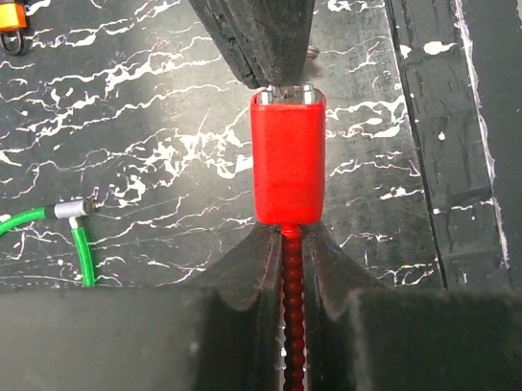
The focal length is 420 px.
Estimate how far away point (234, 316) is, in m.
0.04
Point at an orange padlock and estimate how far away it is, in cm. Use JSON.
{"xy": [5, 11], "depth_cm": 47.6}
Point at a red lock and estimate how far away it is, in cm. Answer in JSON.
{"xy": [287, 125], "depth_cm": 9.7}
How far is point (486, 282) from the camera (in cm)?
42.9
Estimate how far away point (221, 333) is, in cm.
4.2
